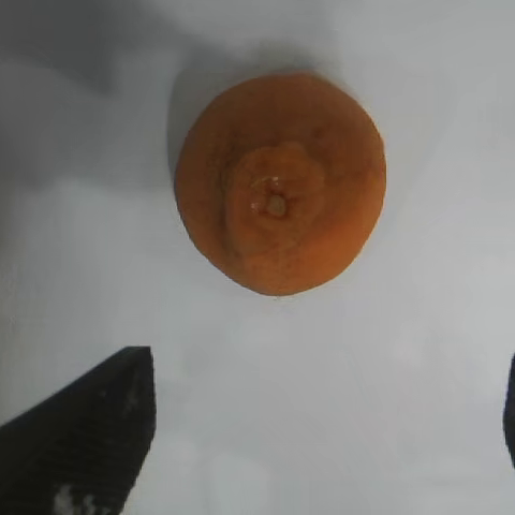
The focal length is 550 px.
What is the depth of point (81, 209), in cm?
24.6
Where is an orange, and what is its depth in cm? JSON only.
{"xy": [281, 171], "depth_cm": 18.0}
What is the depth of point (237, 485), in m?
0.27
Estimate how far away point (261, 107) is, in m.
0.20
